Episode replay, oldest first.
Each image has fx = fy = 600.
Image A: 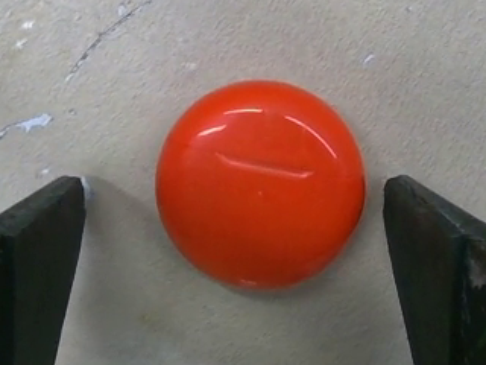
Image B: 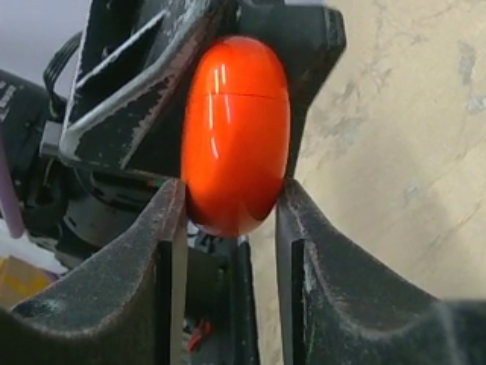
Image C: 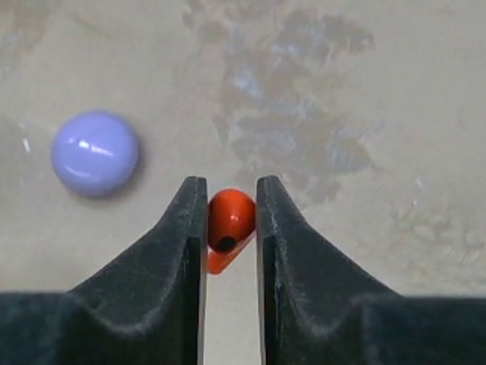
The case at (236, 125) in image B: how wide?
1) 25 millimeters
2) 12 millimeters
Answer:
1
